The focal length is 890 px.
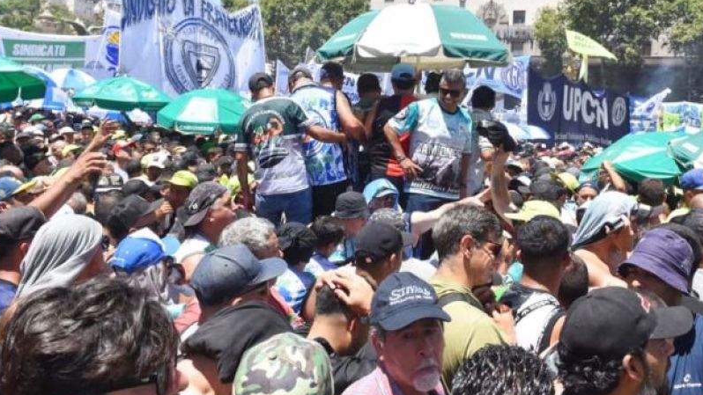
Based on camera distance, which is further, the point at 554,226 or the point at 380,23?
the point at 380,23

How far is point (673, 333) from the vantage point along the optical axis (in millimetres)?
2961

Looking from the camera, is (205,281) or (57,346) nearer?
(57,346)

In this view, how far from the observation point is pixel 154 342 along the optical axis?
2.08 m

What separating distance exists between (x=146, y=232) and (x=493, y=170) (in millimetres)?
2200

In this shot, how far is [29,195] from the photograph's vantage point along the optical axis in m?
6.11

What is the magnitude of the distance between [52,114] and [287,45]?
1883 inches

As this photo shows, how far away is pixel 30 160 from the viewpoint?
918 cm

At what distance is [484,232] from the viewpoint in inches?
156

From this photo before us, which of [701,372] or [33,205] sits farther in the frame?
[33,205]

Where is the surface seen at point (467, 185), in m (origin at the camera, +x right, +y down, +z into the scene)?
(0.87, -0.09, 6.64)

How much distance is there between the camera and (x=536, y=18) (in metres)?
69.1

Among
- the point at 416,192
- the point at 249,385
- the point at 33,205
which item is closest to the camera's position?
the point at 249,385

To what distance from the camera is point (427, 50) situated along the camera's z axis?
7808 mm

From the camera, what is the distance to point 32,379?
79.2 inches

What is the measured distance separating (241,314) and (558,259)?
5.06ft

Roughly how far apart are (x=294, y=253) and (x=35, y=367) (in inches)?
125

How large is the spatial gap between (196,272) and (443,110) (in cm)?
316

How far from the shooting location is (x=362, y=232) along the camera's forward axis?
4295 millimetres

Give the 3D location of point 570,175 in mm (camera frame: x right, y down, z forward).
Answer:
(2817, -283, 11353)

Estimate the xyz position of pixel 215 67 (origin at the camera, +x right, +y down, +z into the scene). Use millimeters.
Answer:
(-2460, -2360, 16060)

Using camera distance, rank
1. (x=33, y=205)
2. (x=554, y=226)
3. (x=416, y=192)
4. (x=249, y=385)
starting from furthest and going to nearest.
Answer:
(x=416, y=192) > (x=33, y=205) > (x=554, y=226) > (x=249, y=385)

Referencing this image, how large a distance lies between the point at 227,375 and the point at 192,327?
72 cm
